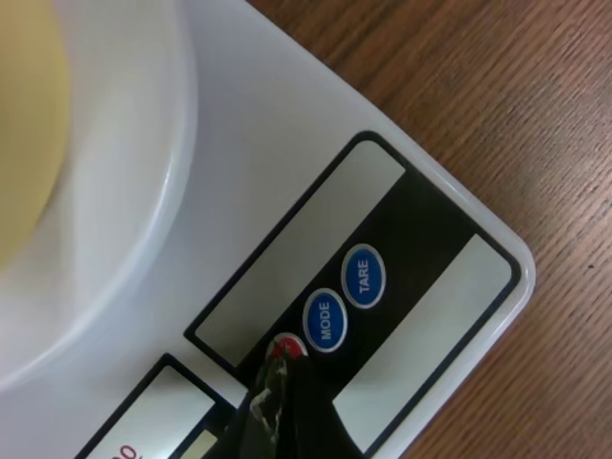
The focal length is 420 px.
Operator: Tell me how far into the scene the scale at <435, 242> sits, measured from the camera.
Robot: ~10.4 cm
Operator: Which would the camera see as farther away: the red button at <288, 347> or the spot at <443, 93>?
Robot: the spot at <443, 93>
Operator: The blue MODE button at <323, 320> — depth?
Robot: ~10.2 cm
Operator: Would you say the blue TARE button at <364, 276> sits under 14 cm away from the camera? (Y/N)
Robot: Y
